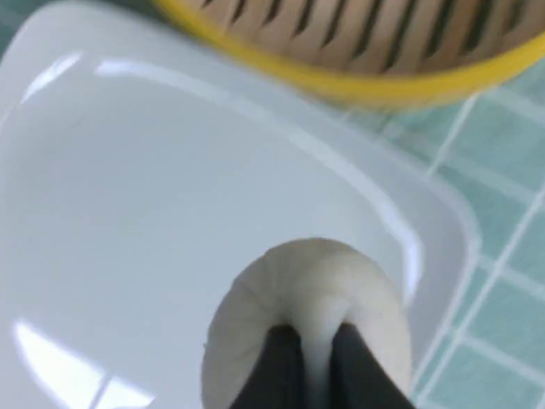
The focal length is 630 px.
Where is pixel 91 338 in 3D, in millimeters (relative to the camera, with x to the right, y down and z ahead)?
(-93, 69, 327)

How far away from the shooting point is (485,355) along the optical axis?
30.0 centimetres

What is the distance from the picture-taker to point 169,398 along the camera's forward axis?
0.32 metres

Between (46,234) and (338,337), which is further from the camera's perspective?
(46,234)

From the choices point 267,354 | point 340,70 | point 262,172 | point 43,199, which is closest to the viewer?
point 267,354

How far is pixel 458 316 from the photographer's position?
30.1 centimetres

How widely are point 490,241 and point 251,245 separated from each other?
114 mm

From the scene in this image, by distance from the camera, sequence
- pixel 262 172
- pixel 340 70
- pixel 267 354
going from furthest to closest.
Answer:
pixel 262 172, pixel 340 70, pixel 267 354

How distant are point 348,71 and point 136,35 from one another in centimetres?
10.2

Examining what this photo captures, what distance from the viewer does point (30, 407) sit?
1.104ft

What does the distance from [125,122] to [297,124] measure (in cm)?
8.6

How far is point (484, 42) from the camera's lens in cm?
26.5

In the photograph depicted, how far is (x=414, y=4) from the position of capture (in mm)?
272

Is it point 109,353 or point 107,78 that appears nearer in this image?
point 107,78

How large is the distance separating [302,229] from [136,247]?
85 millimetres

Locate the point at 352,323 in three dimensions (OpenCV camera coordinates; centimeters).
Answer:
(1.4, 2.1, 11.2)

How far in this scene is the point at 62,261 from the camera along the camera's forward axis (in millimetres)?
326

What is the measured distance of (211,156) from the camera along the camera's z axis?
12.06 inches

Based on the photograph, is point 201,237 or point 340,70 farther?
point 201,237

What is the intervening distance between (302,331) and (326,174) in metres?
0.19

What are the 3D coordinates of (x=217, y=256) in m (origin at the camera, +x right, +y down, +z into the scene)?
(-0.027, 0.026, 0.312)

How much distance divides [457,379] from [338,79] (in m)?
0.16

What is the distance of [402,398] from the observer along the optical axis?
0.09 meters
